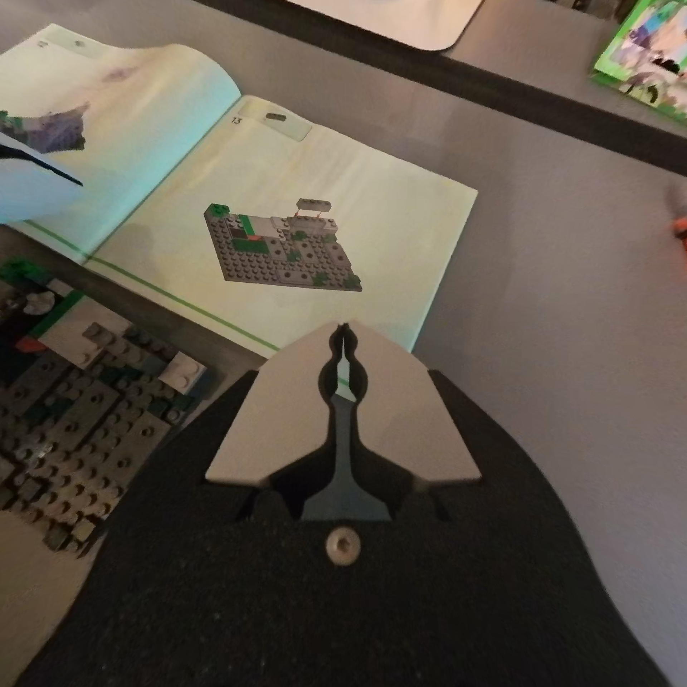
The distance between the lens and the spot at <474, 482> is 6.3cm.
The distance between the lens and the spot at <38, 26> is 24.7cm.
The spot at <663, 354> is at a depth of 17.5cm.
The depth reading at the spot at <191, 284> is 17.1cm.
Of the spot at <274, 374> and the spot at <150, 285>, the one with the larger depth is the spot at <150, 285>.
